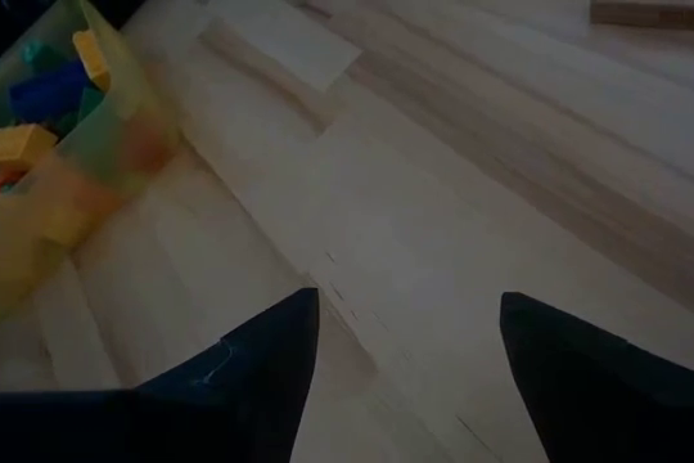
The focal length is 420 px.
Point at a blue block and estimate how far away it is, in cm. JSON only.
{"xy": [44, 97], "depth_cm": 33.7}
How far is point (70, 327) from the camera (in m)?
0.309
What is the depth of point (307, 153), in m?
0.276
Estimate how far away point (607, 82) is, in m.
0.212
